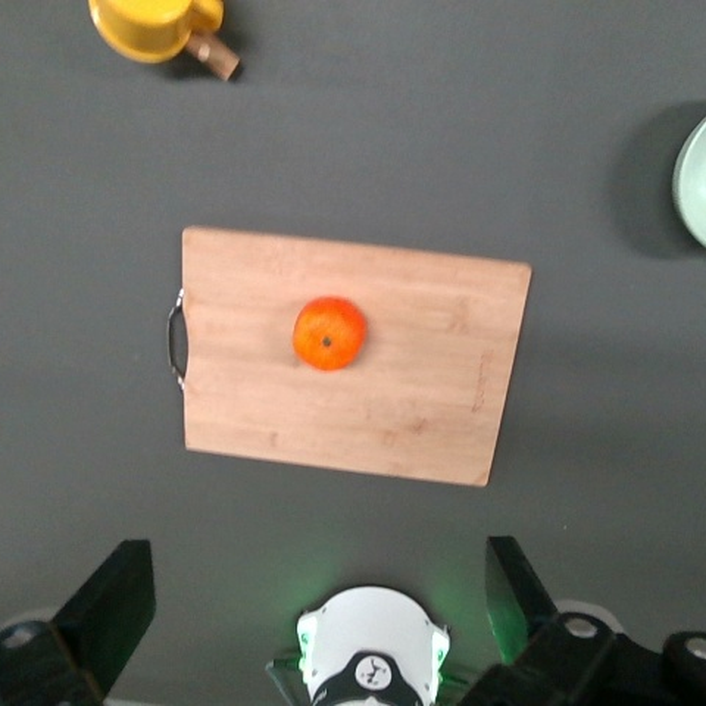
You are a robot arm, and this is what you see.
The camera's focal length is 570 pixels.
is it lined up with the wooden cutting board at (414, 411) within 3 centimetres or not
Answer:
Nope
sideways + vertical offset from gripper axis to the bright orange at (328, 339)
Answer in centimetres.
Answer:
Left: 1.6 centimetres and up: 5.0 centimetres
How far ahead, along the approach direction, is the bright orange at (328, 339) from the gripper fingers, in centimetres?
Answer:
35.1 centimetres
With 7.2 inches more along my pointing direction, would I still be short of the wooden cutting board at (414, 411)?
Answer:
Yep
